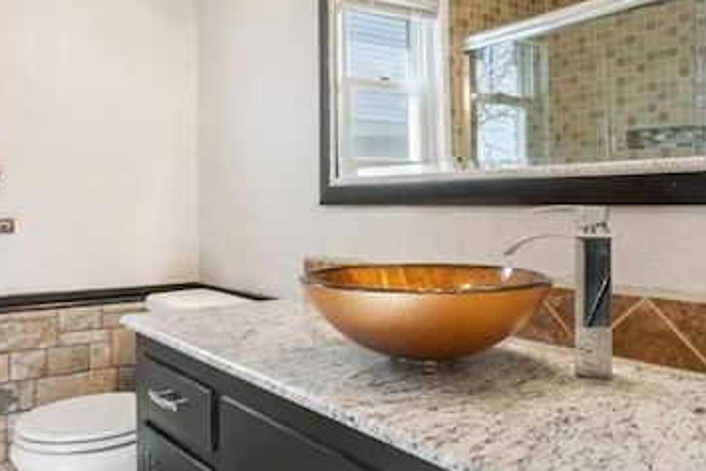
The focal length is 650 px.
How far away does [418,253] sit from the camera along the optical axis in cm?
164

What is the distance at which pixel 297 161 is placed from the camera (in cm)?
205

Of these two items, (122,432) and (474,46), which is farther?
(122,432)

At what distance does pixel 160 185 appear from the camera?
8.21ft

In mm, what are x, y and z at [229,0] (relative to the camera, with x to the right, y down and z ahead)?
(-467, -884, 2355)

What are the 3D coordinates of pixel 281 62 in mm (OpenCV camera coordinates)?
(-241, -573, 2103)

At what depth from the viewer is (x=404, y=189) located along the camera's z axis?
1.65 m

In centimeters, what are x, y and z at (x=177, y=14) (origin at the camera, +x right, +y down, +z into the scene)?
(-72, -90, 253)

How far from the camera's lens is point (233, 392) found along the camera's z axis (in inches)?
46.4

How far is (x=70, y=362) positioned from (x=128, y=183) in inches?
27.5

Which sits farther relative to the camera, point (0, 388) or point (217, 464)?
point (0, 388)

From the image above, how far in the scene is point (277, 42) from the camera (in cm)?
212

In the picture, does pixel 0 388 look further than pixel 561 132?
Yes

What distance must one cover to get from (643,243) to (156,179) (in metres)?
1.83

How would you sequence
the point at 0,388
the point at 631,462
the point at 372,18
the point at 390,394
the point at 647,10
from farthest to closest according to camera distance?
1. the point at 0,388
2. the point at 372,18
3. the point at 647,10
4. the point at 390,394
5. the point at 631,462

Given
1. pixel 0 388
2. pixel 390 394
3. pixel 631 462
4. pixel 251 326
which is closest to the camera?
pixel 631 462

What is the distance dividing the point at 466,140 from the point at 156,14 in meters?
1.56

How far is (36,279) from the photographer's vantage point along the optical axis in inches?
87.0

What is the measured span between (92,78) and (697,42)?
6.43 feet

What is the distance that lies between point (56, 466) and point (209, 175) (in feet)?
3.91

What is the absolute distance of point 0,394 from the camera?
2.11m

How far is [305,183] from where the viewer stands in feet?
6.63

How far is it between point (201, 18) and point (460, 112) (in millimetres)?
1451
